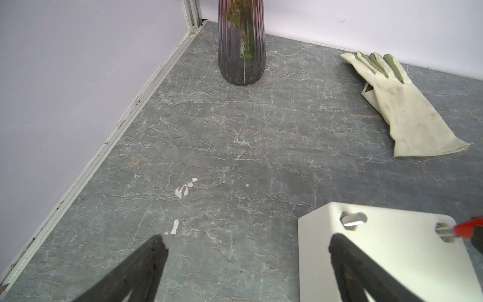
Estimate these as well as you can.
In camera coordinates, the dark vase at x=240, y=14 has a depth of 0.276 m.
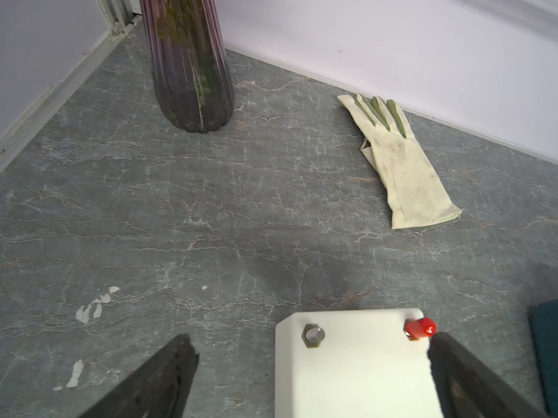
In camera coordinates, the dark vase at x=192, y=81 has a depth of 0.299 m.
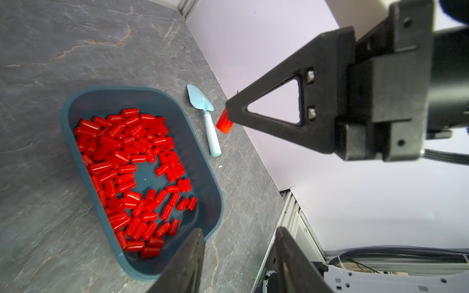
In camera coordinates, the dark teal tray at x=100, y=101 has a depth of 0.231 m.
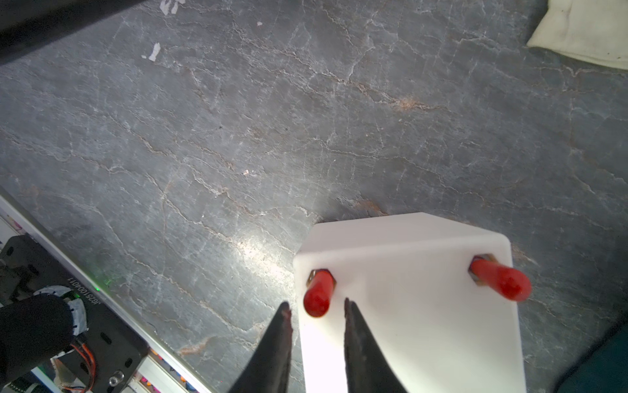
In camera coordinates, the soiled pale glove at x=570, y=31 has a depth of 0.189 m.
